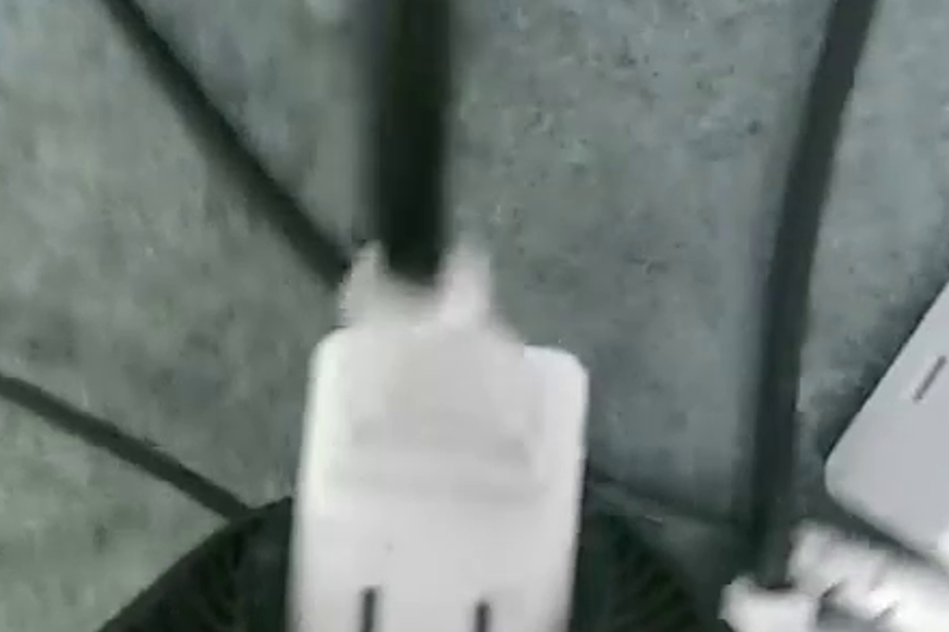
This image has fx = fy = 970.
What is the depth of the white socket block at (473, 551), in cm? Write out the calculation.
True size ≈ 3.2 cm
Edge pixels: (295, 531), (571, 562)
Apparent size = √((571 - 295)² + (562 - 531)²) = 278 px
Distance from the camera = focal length · true size / apparent size = 970 · 3.2 / 278 = 11.2 cm
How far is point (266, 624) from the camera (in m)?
0.11
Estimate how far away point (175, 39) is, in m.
0.13
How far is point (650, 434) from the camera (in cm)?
14.2
